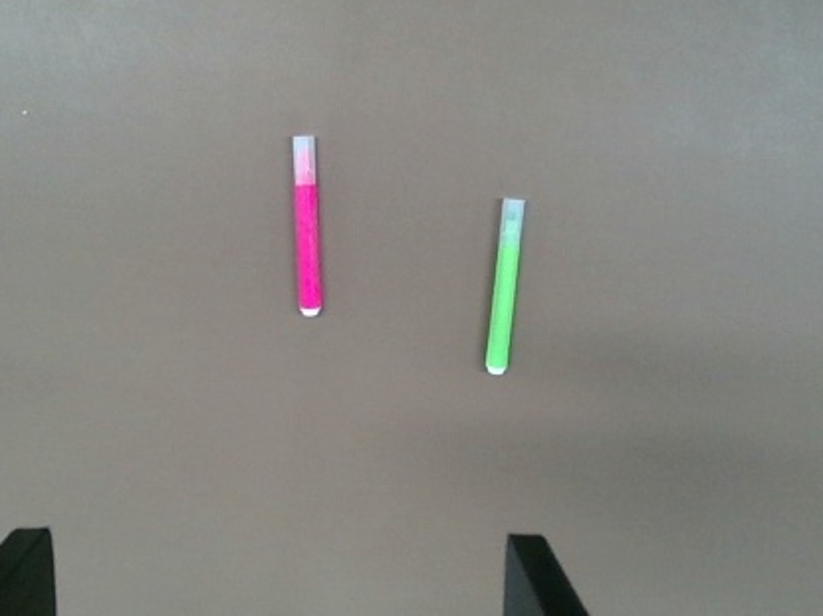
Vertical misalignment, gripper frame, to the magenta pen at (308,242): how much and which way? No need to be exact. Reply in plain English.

Shift 4 centimetres up to line up.

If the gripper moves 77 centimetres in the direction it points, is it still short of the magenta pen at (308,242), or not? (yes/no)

no

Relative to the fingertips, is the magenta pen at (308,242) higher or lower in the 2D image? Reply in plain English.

The magenta pen at (308,242) is higher in the 2D image.

